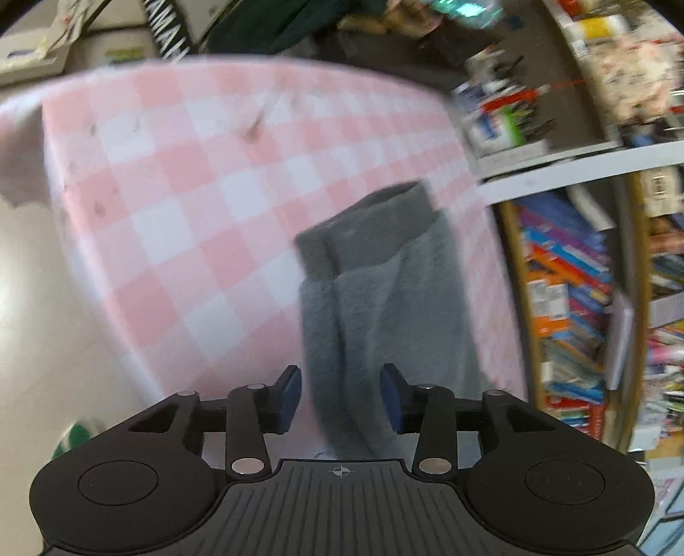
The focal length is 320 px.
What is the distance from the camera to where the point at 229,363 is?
5.71 inches

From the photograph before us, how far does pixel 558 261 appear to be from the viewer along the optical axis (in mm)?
577

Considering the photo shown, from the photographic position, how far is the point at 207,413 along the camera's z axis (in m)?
0.09

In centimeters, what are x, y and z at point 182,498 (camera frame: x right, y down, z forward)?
(-3.0, 3.8, 4.6)

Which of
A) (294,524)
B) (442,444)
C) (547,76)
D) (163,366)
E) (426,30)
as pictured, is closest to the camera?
(294,524)

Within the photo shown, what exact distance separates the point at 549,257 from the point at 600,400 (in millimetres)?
473

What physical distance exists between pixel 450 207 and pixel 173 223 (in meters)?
0.35

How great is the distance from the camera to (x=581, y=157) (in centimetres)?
41.5

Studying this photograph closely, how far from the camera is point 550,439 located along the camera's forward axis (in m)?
0.06

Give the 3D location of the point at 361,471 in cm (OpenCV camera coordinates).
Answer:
(0.4, 3.6, 5.9)

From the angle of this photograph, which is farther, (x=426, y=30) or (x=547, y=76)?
(x=547, y=76)

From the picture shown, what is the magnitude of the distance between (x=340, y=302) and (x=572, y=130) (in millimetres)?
778

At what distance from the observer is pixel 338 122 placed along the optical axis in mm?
233

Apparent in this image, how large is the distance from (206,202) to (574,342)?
81.5 centimetres

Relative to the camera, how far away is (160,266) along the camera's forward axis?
0.409 feet

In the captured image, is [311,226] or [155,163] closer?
[155,163]

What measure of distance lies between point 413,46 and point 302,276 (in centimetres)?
36.7

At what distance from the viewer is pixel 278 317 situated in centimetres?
17.1

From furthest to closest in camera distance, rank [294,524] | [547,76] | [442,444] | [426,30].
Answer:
[547,76] > [426,30] > [442,444] > [294,524]

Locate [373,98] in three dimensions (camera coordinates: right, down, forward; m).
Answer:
(0.032, -0.204, 0.284)

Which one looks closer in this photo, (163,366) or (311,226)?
(163,366)

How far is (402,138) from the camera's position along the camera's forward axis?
12.43 inches

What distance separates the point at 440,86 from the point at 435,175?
0.682 feet
